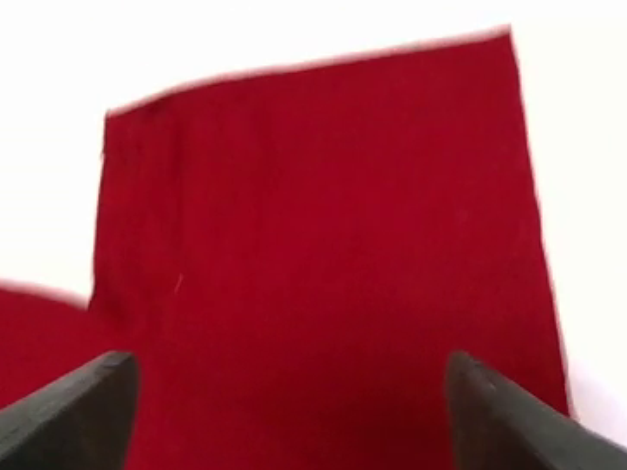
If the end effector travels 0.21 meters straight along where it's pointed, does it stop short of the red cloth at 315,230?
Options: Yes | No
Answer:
No
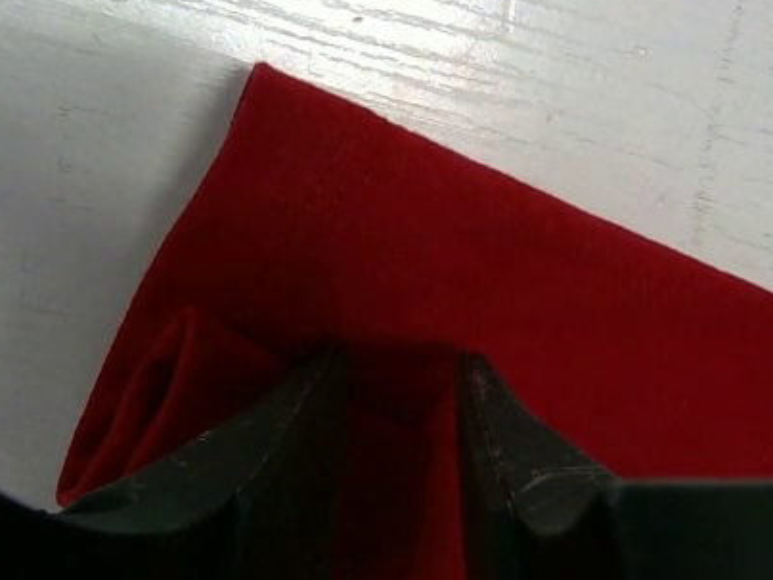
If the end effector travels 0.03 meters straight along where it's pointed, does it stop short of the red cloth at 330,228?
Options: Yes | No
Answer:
No
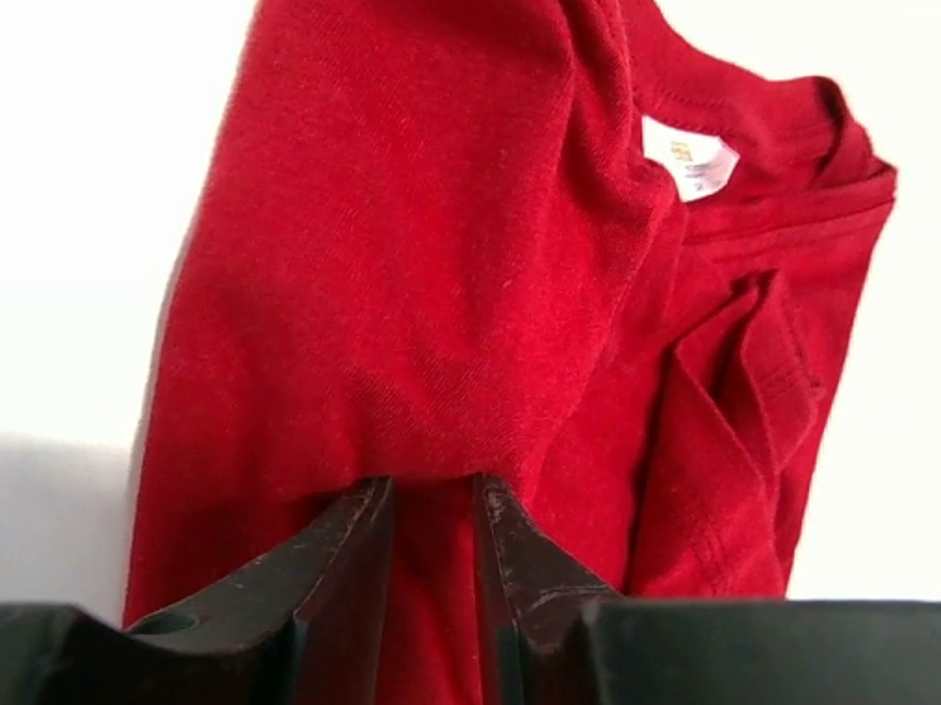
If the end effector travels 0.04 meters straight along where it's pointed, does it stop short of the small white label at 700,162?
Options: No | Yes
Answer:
Yes
